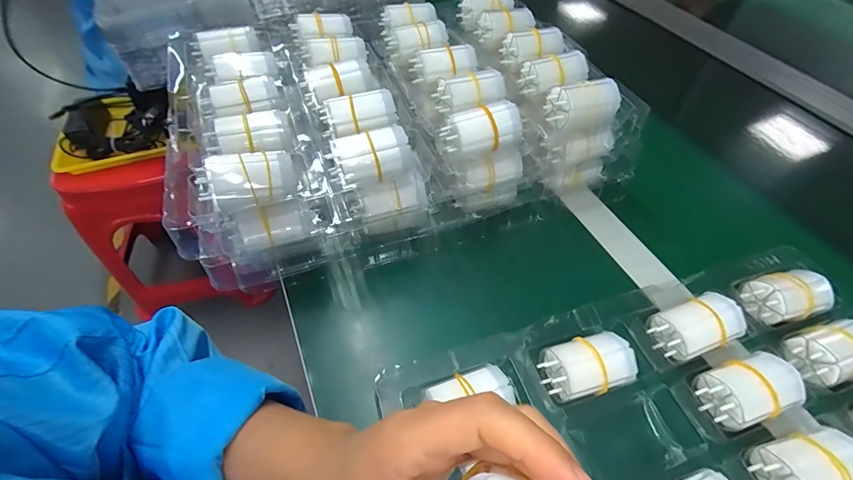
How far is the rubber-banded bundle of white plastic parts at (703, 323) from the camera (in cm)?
30.3
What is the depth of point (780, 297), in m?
0.316
